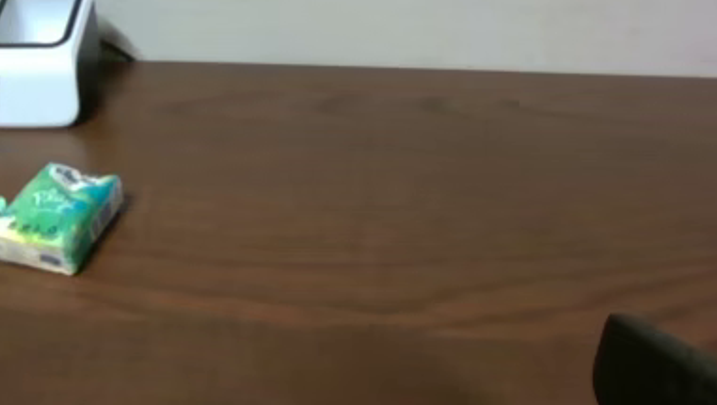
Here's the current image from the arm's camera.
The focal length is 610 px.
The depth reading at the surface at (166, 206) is 0.395 m.
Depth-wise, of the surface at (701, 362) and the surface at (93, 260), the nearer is the surface at (701, 362).
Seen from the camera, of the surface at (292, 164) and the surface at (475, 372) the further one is the surface at (292, 164).
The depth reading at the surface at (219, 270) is 0.350 m.
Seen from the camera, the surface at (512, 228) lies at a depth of 0.403 m.
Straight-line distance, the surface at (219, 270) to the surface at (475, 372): 0.147 m.
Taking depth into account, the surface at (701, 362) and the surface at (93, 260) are 0.329 m apart.
